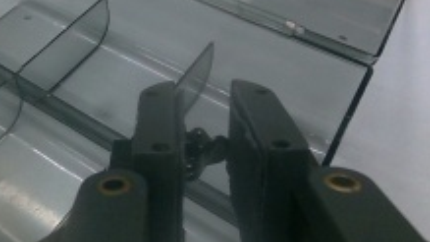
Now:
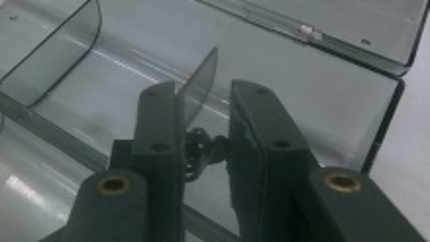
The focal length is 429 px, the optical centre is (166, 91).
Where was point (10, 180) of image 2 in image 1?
[29, 155]
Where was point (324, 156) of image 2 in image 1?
[307, 138]
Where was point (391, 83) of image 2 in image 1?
[362, 69]
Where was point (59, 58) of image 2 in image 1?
[72, 51]
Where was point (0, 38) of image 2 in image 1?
[16, 35]
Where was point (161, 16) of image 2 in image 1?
[164, 15]
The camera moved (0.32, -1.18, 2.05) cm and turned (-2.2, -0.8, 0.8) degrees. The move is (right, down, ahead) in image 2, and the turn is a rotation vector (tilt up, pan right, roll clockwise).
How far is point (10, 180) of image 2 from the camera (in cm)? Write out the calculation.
Match in image 1: (29, 155)
Lens distortion: small
Without the rotation = (29, 155) rotated by (2.2, 0.8, -0.8) degrees = (37, 140)
Disparity in y = 140 - 180 = -40 px
Pixels from centre = 140 - 91 = 49 px
Depth = (focal length * move down - pixels from centre * move ahead) / disparity = (429 * (-1.18) - 49 * 2.05) / (-40) = (-506.22 - 100.45) / (-40) = -606.67 / (-40) = 15.2 cm
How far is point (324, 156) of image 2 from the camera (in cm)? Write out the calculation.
Match in image 1: (307, 138)
Lens distortion: small
Without the rotation = (307, 138) rotated by (2.2, 0.8, -0.8) degrees = (314, 120)
Disparity in y = 120 - 156 = -36 px
Pixels from centre = 120 - 91 = 29 px
Depth = (focal length * move down - pixels from centre * move ahead) / disparity = (429 * (-1.18) - 29 * 2.05) / (-36) = (-506.22 - 59.45) / (-36) = -565.67 / (-36) = 15.7 cm
